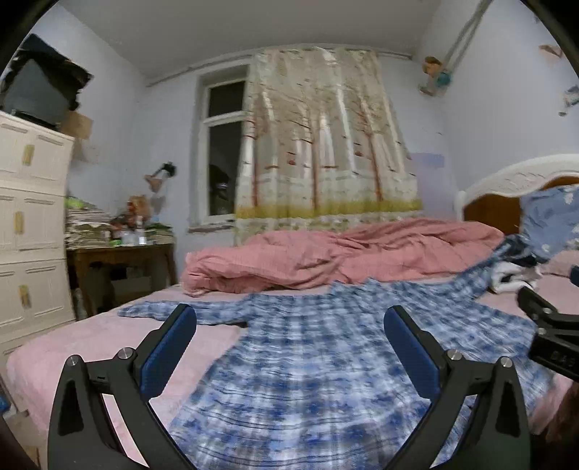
<question>In this picture, how far from the camera is the spot at x=417, y=75?</question>
<answer>1.50 m</answer>
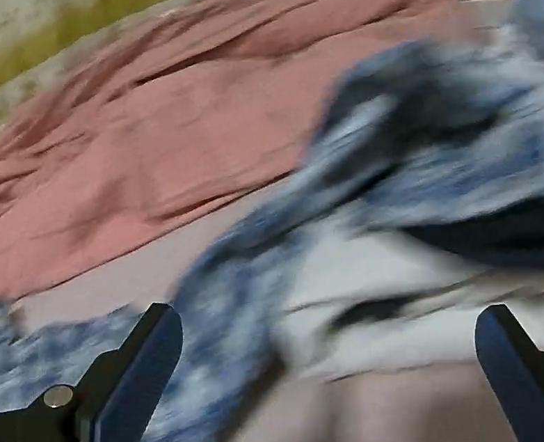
<question>In this picture, how far from the camera is the spot at x=266, y=28?</question>
<answer>0.68 m</answer>
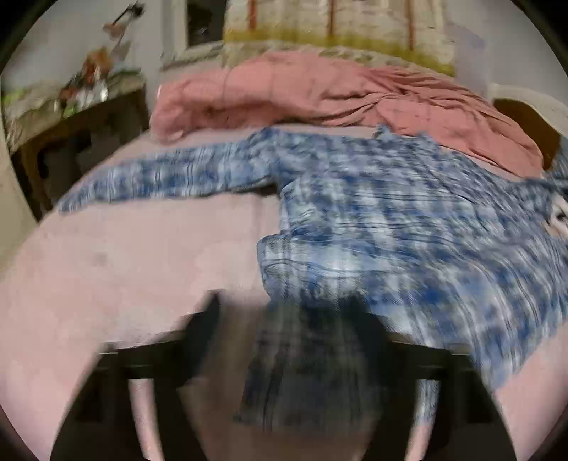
<question>In this picture, how far from the camera is the spot at x=407, y=156?</question>
<answer>0.40 m</answer>
